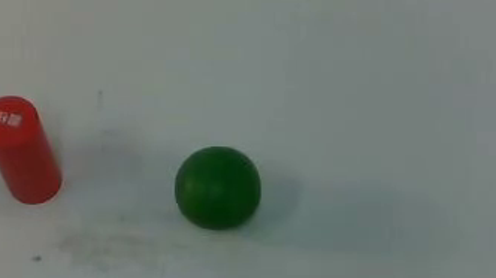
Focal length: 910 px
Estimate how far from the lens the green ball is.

Depth: 45.4 cm.

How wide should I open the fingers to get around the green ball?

I'd put it at 4.3 cm.

